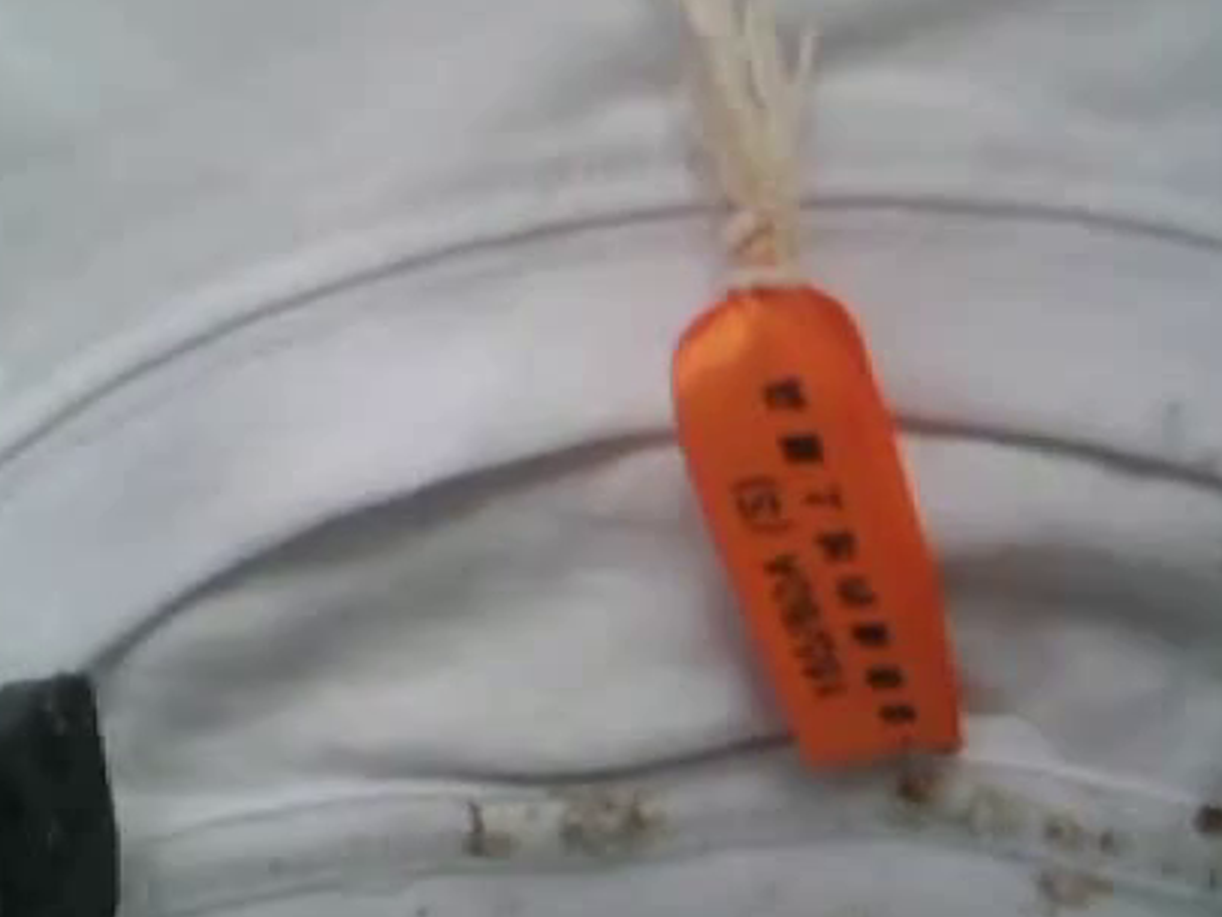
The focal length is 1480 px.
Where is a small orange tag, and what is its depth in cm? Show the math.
Location: (816, 523)
Edge pixels: (725, 557), (912, 500)
Apparent size = √((912 - 725)² + (557 - 500)²) = 195 px
Actual size ≈ 1.5 cm
Distance = focal length × actual size / apparent size = 1480 × 1.5 / 195 = 11.4 cm
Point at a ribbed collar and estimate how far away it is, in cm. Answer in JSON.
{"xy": [469, 858], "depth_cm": 13.5}
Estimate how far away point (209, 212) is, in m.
0.117
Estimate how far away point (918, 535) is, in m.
0.113
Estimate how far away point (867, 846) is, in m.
0.135
